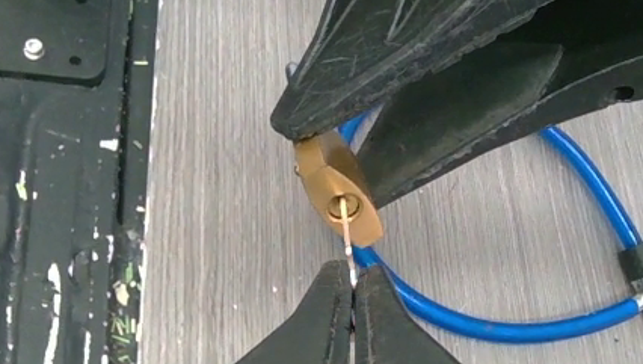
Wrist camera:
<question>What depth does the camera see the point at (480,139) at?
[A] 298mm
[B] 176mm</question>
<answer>B</answer>
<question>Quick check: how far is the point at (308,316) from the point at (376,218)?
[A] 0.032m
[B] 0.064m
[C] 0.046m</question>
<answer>B</answer>
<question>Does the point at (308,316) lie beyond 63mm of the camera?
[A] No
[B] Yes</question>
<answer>B</answer>
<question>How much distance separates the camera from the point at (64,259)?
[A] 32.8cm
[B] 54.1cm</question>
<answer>A</answer>
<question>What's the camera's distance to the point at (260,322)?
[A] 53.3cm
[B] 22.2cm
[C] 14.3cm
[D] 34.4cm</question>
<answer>D</answer>
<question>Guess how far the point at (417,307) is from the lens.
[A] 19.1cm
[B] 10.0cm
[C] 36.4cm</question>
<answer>C</answer>
